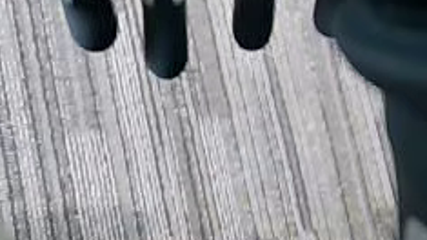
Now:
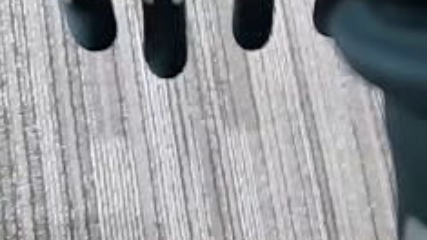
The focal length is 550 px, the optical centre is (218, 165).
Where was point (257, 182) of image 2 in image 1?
[231, 169]
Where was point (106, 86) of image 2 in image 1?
[78, 80]
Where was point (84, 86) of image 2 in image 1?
[56, 80]
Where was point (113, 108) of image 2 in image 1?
[86, 101]
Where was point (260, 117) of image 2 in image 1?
[232, 105]
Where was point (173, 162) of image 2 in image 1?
[148, 152]
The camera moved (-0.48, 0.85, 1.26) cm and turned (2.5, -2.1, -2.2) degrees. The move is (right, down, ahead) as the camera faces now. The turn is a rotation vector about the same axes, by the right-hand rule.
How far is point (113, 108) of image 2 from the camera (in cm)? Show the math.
Match in image 1: (86, 101)
Lens distortion: small
With the camera's turn undone = (86, 101) rotated by (-2.5, 2.1, 2.2) degrees = (110, 121)
Disparity in y = 121 - 108 = 13 px
Pixels from centre = 121 - 165 = -44 px
Depth = (focal length * move down - pixels from centre * move ahead) / disparity = (550 * 0.85 - (-44) * 1.26) / 13 = (467.5 - (-55.44)) / 13 = 522.94 / 13 = 40.2 cm
